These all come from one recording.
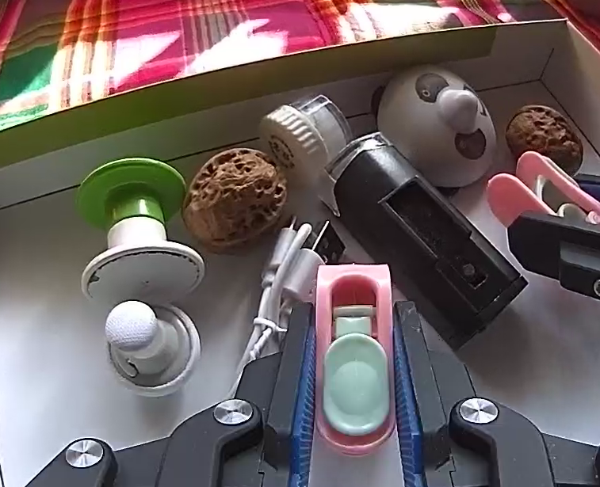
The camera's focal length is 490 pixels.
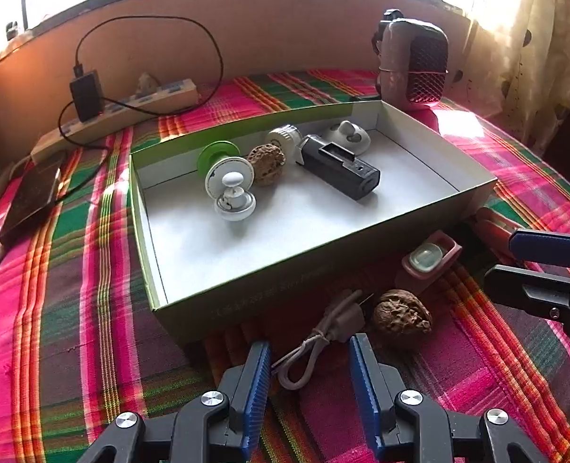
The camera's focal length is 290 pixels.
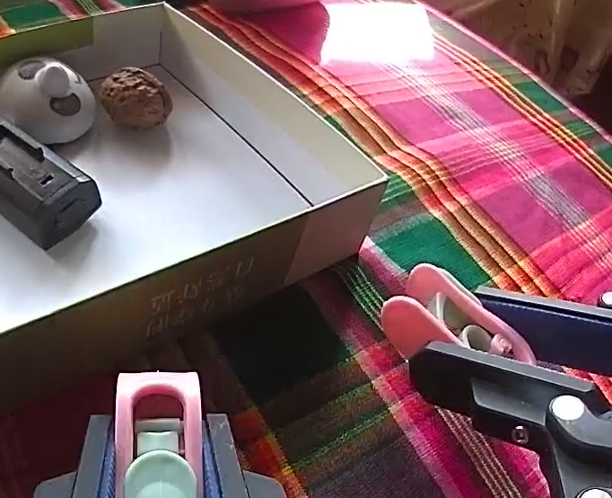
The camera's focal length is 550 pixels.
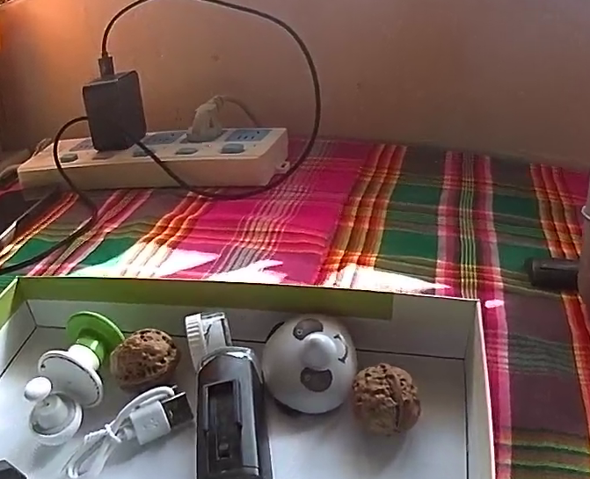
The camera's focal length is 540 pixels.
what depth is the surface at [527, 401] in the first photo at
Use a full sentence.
The camera depth at the surface at [527, 401] in the first photo is 126 millimetres.
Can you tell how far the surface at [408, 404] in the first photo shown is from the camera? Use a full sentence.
The surface at [408, 404] in the first photo shown is at a depth of 84 millimetres.
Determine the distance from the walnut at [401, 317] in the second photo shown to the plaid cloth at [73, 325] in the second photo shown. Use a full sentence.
distance from the walnut at [401, 317] in the second photo shown to the plaid cloth at [73, 325] in the second photo shown is roughly 180 millimetres
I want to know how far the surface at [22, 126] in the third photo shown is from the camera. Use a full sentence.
The surface at [22, 126] in the third photo shown sits 193 millimetres from the camera.
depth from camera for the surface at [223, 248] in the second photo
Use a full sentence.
The photo places the surface at [223, 248] in the second photo at a depth of 171 millimetres.
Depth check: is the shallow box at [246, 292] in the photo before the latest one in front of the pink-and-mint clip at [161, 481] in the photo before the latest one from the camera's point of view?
No.
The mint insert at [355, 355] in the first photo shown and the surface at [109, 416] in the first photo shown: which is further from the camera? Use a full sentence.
Depth comparison of the mint insert at [355, 355] in the first photo shown and the surface at [109, 416] in the first photo shown: the farther is the surface at [109, 416] in the first photo shown.
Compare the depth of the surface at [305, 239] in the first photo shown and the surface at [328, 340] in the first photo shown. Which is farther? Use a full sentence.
Between the surface at [305, 239] in the first photo shown and the surface at [328, 340] in the first photo shown, the greater distance from the camera belongs to the surface at [305, 239] in the first photo shown.
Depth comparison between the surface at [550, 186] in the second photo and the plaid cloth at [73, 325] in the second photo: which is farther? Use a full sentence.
Of the surface at [550, 186] in the second photo and the plaid cloth at [73, 325] in the second photo, the more distant from the viewpoint is the surface at [550, 186] in the second photo.
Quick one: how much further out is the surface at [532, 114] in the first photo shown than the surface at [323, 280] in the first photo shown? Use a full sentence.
Taking the surface at [323, 280] in the first photo shown as the reference, the surface at [532, 114] in the first photo shown is farther away by 35 millimetres.
